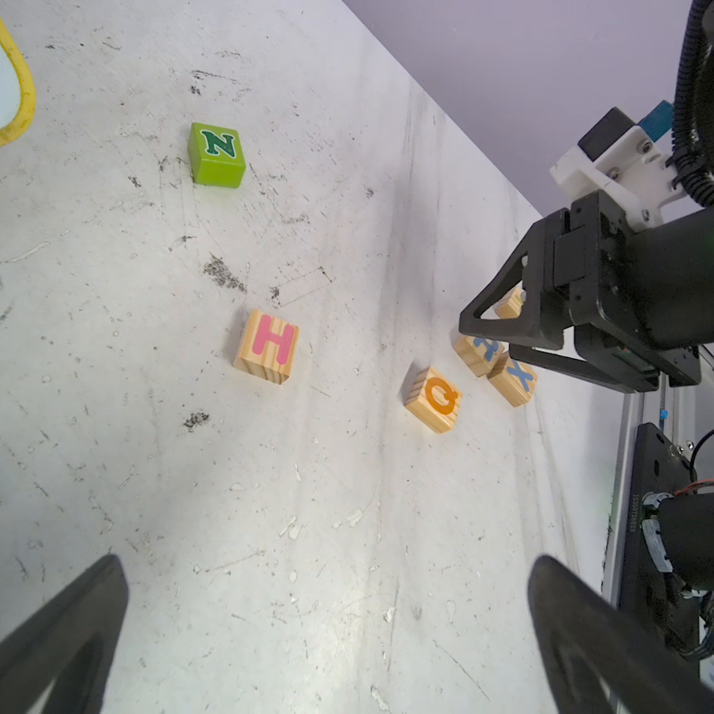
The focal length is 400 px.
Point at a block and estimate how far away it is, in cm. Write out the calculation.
Pixel: (213, 144)
Edges: (188, 152), (245, 159)
Apparent size = sqrt((245 - 188)**2 + (159 - 152)**2) = 57 px
Physical size ~ 3.4 cm
Distance from the camera = focal length * physical size / apparent size = 400 * 3.4 / 57 = 23.9 cm
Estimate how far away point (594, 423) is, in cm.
36.0
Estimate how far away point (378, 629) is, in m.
0.205
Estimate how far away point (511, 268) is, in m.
0.245
